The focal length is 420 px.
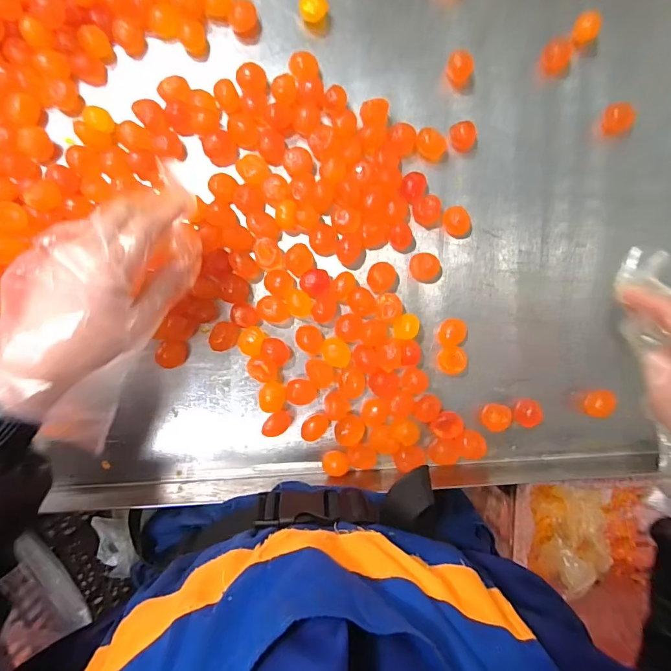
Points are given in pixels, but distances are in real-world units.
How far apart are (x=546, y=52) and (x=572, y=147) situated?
0.089 m

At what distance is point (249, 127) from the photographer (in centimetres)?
36.7

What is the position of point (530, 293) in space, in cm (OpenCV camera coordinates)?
(18.0, -3.9, 38.9)

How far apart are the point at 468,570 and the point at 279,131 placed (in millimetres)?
368

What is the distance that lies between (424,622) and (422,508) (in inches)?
2.63

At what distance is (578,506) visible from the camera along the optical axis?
2.269 feet

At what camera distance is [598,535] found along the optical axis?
2.271ft

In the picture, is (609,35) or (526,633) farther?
(609,35)

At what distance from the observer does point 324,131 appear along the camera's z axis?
363 millimetres

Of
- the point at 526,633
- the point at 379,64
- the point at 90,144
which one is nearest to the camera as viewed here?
the point at 526,633

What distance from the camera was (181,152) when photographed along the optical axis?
0.367 metres

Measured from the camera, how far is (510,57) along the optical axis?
1.287ft

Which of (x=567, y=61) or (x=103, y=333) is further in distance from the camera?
(x=567, y=61)

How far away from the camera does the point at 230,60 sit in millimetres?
376

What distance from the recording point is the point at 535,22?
1.306 feet

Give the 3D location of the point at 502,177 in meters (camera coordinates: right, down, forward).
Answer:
(0.155, -0.147, 0.391)

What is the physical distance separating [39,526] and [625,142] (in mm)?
936

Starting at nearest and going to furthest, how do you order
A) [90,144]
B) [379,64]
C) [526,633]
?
[526,633] → [90,144] → [379,64]

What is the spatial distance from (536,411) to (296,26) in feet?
1.329

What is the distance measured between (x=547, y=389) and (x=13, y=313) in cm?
41.3

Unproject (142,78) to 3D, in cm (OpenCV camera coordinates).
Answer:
(-17.0, -22.7, 37.2)

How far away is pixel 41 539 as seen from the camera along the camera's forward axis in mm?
677

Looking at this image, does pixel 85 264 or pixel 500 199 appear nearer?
pixel 85 264
